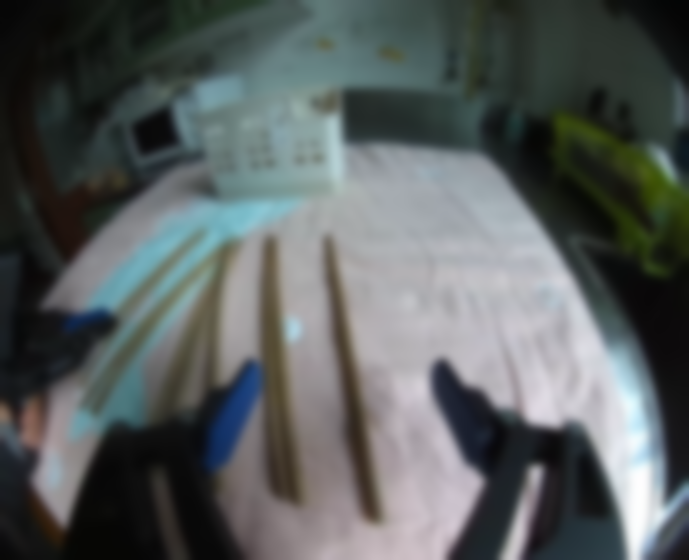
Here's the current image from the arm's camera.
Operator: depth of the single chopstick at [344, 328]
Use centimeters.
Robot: approx. 18.5 centimeters
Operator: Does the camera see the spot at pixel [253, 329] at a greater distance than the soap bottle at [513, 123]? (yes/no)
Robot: no
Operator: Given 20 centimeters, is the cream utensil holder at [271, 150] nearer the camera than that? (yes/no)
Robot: no
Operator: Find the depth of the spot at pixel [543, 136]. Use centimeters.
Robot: approx. 58.5 centimeters
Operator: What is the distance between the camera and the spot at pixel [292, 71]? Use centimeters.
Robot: approx. 77.7 centimeters
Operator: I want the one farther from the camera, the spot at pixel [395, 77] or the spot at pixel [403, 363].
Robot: the spot at pixel [395, 77]
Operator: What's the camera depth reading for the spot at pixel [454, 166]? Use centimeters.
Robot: approx. 40.3 centimeters
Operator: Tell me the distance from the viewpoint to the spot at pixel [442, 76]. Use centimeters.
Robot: approx. 71.2 centimeters
